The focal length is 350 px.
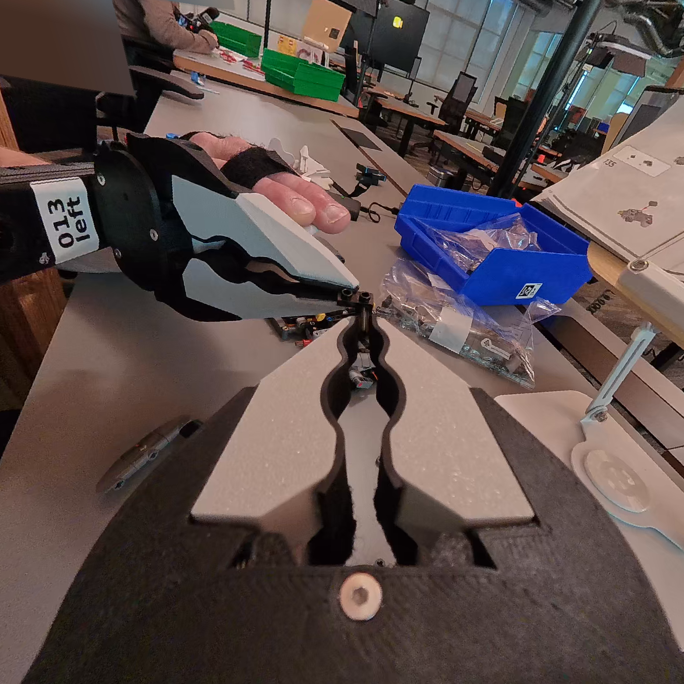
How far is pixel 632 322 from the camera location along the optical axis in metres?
2.671

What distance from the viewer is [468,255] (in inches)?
21.65

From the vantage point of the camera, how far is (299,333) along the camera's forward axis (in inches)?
14.94

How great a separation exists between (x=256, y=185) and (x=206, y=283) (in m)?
0.058

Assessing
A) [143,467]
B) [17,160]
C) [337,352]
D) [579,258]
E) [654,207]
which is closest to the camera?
[337,352]

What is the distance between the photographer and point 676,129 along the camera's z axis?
322 millimetres

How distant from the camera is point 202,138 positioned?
22.4 centimetres

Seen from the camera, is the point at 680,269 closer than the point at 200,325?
Yes

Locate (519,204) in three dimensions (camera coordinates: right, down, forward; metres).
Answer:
(1.183, -0.907, 2.294)

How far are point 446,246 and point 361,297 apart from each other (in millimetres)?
456

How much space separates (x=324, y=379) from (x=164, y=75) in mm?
1318

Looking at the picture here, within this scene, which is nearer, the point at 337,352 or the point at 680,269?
the point at 337,352

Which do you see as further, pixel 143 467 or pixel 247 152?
pixel 143 467

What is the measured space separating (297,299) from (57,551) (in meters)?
0.192

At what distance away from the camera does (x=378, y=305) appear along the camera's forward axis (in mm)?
463

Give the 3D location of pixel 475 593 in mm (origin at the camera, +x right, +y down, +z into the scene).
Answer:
(19, 36, 48)

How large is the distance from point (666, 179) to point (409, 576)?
1.383 ft

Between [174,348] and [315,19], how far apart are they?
7.417ft

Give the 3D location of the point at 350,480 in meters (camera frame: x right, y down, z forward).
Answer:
(0.007, 0.107, 0.267)

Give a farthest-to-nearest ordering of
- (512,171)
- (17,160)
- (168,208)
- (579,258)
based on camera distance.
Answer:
(512,171) → (579,258) → (17,160) → (168,208)

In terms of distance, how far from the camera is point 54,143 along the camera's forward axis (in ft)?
3.563

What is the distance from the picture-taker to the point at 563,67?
80.9cm

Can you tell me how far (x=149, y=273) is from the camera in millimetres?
211
